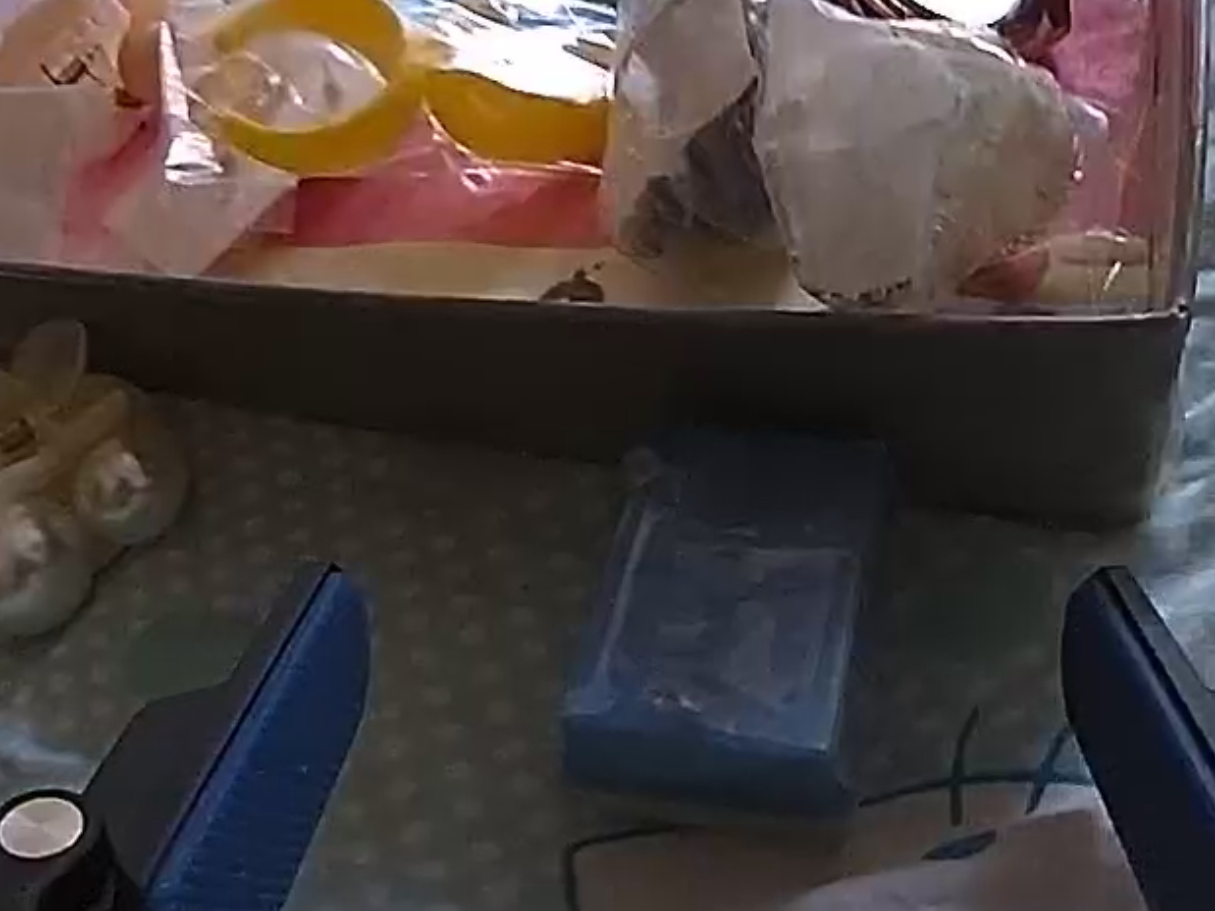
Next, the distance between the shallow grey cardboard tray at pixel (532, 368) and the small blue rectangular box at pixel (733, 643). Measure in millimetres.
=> It comes to 44 millimetres.
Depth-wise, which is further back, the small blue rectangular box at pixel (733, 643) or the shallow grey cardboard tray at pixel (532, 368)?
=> The more distant is the shallow grey cardboard tray.
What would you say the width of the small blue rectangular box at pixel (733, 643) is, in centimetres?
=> Roughly 2.8 centimetres.
